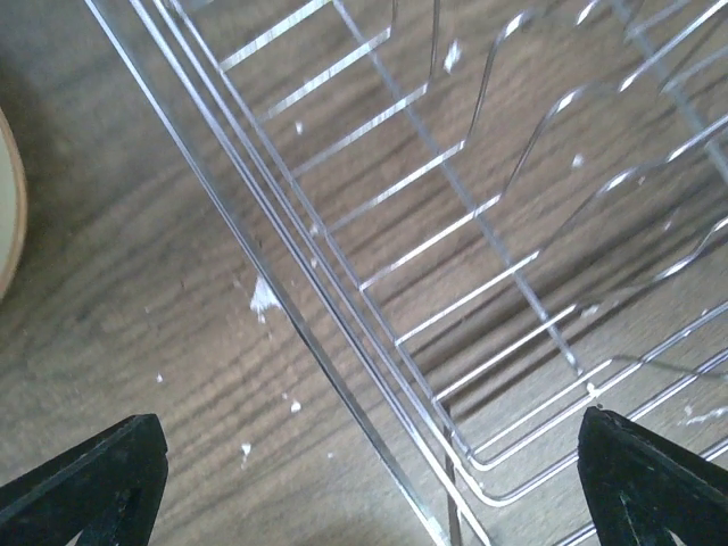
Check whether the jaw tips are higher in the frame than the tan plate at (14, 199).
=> no
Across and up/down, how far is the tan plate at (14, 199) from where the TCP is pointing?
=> left 160 millimetres, up 20 millimetres
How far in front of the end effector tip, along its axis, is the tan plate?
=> 123 millimetres
